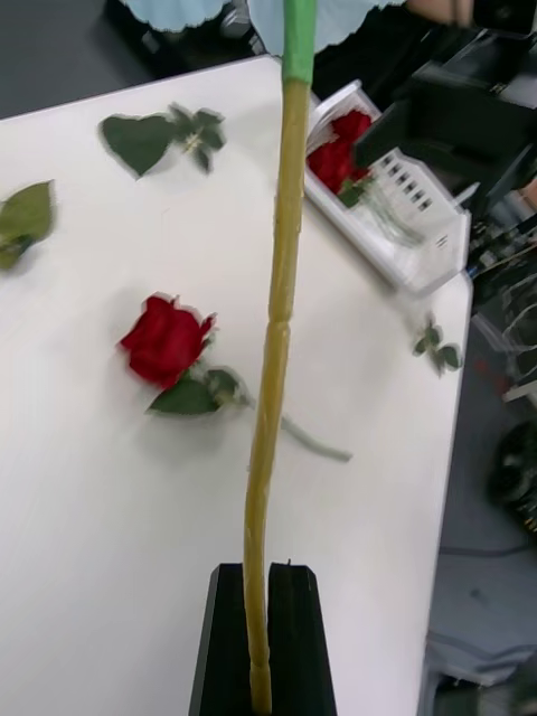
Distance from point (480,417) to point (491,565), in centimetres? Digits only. 81.7
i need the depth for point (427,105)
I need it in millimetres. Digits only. 319
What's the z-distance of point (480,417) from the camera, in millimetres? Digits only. 2466
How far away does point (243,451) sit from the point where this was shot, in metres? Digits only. 0.459
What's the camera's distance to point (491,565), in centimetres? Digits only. 194.0
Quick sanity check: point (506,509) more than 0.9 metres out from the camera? Yes
